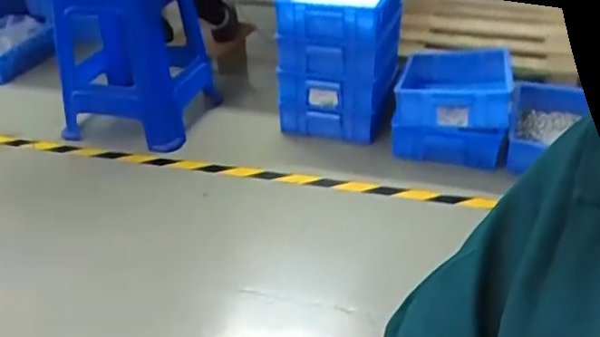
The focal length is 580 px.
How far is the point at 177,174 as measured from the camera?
174.1 cm

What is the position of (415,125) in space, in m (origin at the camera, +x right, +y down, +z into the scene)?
(0.292, -0.109, 1.472)

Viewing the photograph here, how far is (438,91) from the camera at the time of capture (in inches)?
57.48

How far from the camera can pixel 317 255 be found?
57.29 inches

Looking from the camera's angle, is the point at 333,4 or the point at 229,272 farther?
the point at 229,272

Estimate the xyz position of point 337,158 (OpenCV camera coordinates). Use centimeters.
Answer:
(9.8, -2.7, 151.8)

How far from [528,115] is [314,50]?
2.197 ft

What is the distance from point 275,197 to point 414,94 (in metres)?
0.445

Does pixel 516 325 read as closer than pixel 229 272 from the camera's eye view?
Yes

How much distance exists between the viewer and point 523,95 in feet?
5.273

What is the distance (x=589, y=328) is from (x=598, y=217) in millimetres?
43

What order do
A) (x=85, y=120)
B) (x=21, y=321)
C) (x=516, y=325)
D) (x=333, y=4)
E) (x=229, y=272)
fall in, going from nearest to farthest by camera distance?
(x=516, y=325) → (x=333, y=4) → (x=229, y=272) → (x=21, y=321) → (x=85, y=120)

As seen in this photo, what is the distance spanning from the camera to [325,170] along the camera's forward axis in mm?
1507

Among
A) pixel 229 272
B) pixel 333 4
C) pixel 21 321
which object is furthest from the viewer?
pixel 21 321

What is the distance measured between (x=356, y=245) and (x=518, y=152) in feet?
1.574

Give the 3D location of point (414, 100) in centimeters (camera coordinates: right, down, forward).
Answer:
(28.5, -17.0, 144.7)

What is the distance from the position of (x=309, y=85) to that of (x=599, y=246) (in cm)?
126.7

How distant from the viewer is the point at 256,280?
4.693 feet

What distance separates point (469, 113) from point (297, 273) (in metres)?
0.571

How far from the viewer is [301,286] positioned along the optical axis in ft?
4.669

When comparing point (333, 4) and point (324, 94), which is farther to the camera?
point (324, 94)

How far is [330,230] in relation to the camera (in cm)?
147.8

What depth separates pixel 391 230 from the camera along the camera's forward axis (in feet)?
4.747
